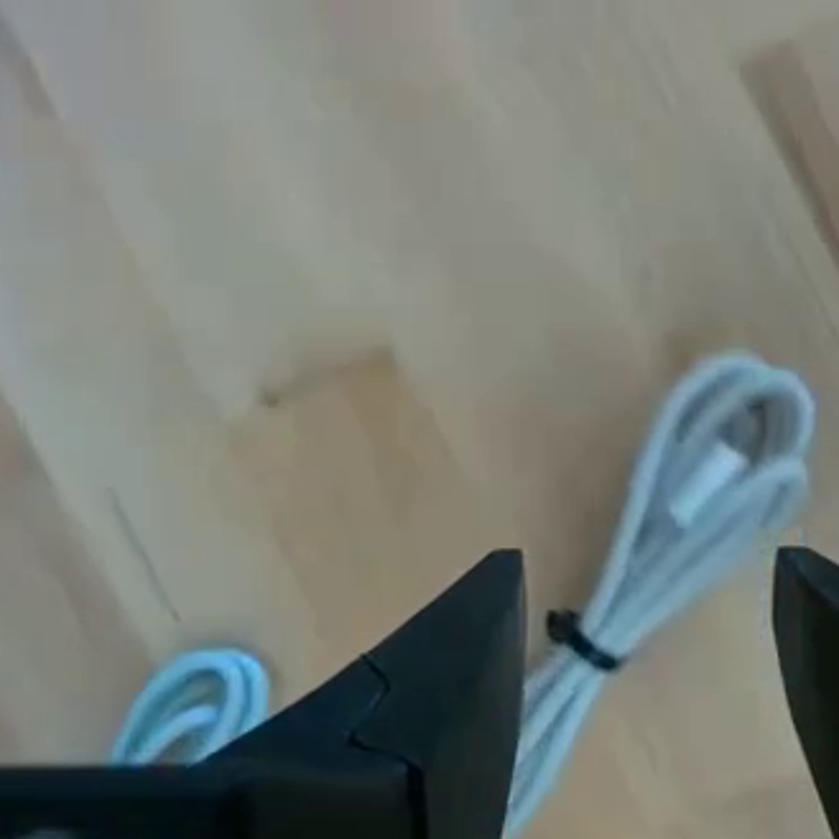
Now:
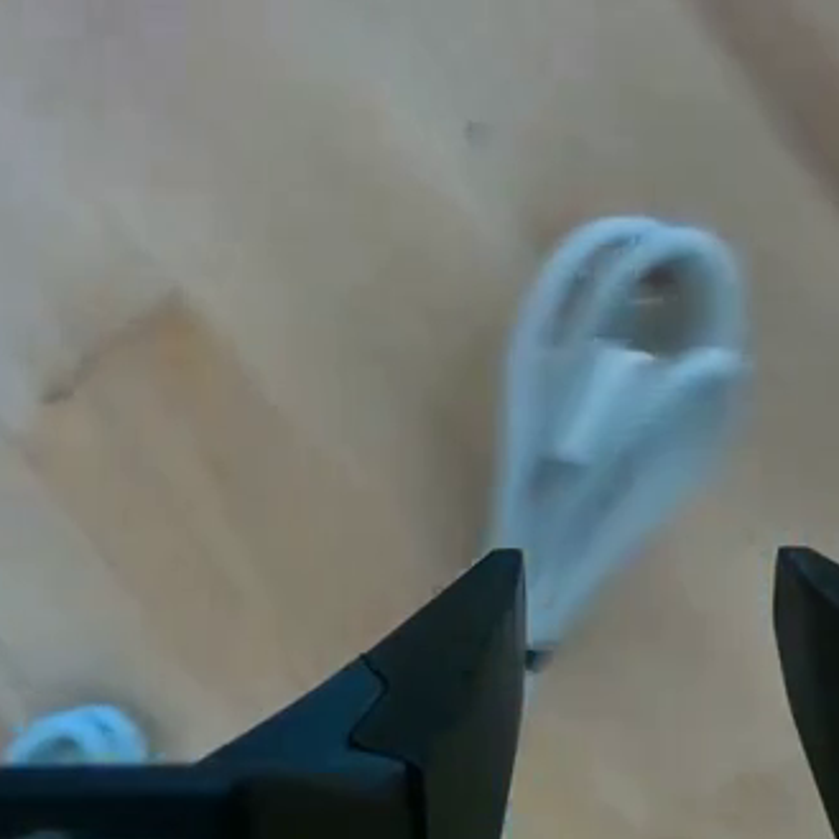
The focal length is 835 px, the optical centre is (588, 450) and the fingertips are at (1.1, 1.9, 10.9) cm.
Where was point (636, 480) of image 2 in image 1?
[717, 547]
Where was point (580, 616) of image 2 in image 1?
[650, 639]
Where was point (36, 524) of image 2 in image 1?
[227, 496]
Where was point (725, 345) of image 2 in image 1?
[800, 459]
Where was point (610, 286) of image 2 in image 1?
[726, 405]
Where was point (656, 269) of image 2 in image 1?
[761, 398]
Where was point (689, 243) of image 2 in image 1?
[785, 383]
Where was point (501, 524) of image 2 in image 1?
[614, 560]
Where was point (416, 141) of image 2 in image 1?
[595, 271]
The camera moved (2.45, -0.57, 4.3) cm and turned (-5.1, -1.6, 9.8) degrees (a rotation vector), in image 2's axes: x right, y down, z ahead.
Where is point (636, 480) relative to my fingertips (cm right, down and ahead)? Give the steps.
Same point in image 1: (717, 547)
Lens distortion: small
Without the rotation = (717, 547) rotated by (5.1, 1.6, -9.8) degrees = (748, 448)
Shift in x = 748 - 636 = 112 px
Pixels from centre = 748 - 588 = 160 px
Depth = (focal length * move right - pixels from centre * move ahead) / shift = (835 * 2.45 - 160 * 4.3) / 112 = (2045.75 - 688) / 112 = 1357.75 / 112 = 12.1 cm
Right of the camera = (x - centre x) * depth / focal length = (636 - 588) * 12.1 / 835 = 0.7 cm
Down from the camera = (y - centre y) * depth / focal length = (480 - 450) * 12.1 / 835 = 0.4 cm
From the fingertips = (right, down, depth) - fingertips = (0.7, 0.4, 12.1) - (1.1, 1.9, 10.9) = (-0.4, -1.5, 1.2) cm
Between the fingers? no
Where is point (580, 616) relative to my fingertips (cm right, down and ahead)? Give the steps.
Same point in image 1: (650, 639)
Lens distortion: small
Without the rotation = (650, 639) rotated by (5.1, 1.6, -9.8) degrees = (697, 548)
Shift in x = 697 - 580 = 117 px
Pixels from centre = 697 - 588 = 109 px
Depth = (focal length * move right - pixels from centre * move ahead) / shift = (835 * 2.45 - 109 * 4.3) / 117 = (2045.75 - 468.7) / 117 = 1577.05 / 117 = 13.5 cm
Right of the camera = (x - centre x) * depth / focal length = (580 - 588) * 13.5 / 835 = -0.1 cm
Down from the camera = (y - centre y) * depth / focal length = (616 - 450) * 13.5 / 835 = 2.7 cm
From the fingertips = (right, down, depth) - fingertips = (-0.1, 2.7, 13.5) - (1.1, 1.9, 10.9) = (-1.2, 0.8, 2.6) cm
Between the fingers? no
